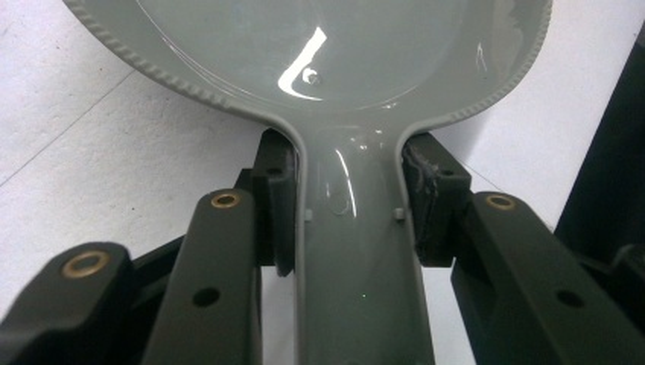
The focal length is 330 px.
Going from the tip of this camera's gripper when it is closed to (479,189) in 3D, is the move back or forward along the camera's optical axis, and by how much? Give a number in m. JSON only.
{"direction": "forward", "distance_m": 0.048}

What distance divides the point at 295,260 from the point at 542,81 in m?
0.18

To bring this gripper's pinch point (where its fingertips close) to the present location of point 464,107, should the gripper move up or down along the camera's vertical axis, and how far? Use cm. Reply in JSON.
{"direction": "up", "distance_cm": 2.0}

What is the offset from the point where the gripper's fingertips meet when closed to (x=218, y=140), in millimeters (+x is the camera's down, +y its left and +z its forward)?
(-13, 49, 33)

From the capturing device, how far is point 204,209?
0.07 meters

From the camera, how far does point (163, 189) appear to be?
13.1 cm

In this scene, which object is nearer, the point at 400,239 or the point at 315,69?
the point at 400,239

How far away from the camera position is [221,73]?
111 mm

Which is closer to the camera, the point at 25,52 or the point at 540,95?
the point at 25,52

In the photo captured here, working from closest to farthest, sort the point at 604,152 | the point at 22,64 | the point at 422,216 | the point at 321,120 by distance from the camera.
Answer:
1. the point at 422,216
2. the point at 321,120
3. the point at 22,64
4. the point at 604,152

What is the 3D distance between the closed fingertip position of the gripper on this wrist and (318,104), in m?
0.03

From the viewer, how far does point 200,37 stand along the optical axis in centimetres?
11.1

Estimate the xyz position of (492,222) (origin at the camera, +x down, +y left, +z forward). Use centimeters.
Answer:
(0.9, -3.6, 7.0)

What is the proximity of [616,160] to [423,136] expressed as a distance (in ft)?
0.48

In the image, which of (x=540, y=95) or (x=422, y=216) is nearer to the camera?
(x=422, y=216)

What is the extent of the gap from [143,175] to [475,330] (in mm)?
126

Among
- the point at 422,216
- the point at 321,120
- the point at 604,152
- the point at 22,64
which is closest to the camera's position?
the point at 422,216

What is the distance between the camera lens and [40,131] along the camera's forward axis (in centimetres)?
12.9

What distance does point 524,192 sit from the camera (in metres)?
0.16

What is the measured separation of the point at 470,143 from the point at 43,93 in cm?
19.0

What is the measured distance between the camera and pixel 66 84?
136 mm

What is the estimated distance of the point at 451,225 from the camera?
0.270 feet

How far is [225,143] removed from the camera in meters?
0.14

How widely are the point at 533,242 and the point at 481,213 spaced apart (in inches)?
0.46

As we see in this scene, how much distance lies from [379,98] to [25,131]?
5.42 inches

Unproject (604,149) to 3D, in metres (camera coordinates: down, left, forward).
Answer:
(-0.018, -0.152, 0.176)

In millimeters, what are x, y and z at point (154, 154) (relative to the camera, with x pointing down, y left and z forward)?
(-12, 69, 134)
